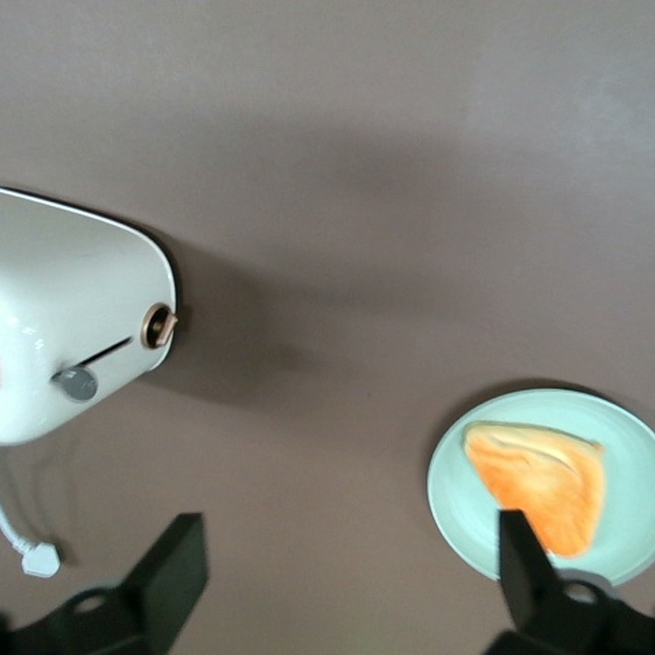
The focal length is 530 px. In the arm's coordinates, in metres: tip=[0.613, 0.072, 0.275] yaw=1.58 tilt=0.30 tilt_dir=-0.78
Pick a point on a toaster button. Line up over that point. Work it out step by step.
Toaster button: pixel (81, 384)
Going straight down, the gripper lands at: (453, 280)
Offset right in the picture ≈ -0.220 m
Offset up in the picture ≈ -0.038 m
Picture right, in the arm's axes = (cos(yaw), sin(yaw)) = (cos(1.58), sin(1.58)) = (-0.009, 1.000)
Picture up, in the arm's axes = (-sin(yaw), cos(yaw)) = (-1.000, -0.009)
Move = offset right × picture right + offset up × picture up = -0.220 × (-0.009, 1.000) + (-0.038) × (-1.000, -0.009) = (0.040, -0.220) m
Goal = tip + move = (0.613, 0.072) + (0.040, -0.220) = (0.653, -0.148) m
Distance to move = √(0.040² + (-0.220)²) = 0.224 m
Lined up before the move (within 0.02 m)? 0.224 ≥ 0.02, so no
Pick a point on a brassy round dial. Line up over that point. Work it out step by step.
Brassy round dial: pixel (158, 326)
Going straight down, the gripper lands at: (453, 280)
Offset right in the picture ≈ -0.232 m
Offset up in the picture ≈ -0.034 m
Picture right, in the arm's axes = (cos(yaw), sin(yaw)) = (cos(1.58), sin(1.58)) = (-0.009, 1.000)
Picture up, in the arm's axes = (-sin(yaw), cos(yaw)) = (-1.000, -0.009)
Move = offset right × picture right + offset up × picture up = -0.232 × (-0.009, 1.000) + (-0.034) × (-1.000, -0.009) = (0.036, -0.232) m
Goal = tip + move = (0.613, 0.072) + (0.036, -0.232) = (0.649, -0.160) m
Distance to move = √(0.036² + (-0.232)²) = 0.235 m
Lined up before the move (within 0.02 m)? 0.235 ≥ 0.02, so no
